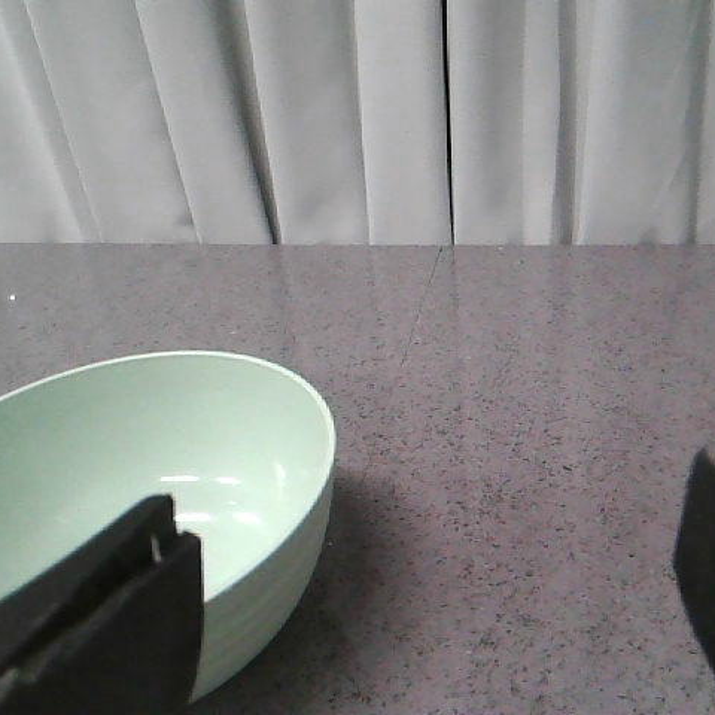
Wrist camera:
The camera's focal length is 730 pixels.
Laterally, the bowl seen at [142, 447] lies away from the gripper tips by 15.8 centimeters left.
The axial distance from the jaws to the bowl seen at [142, 447] is 26.3 centimeters.
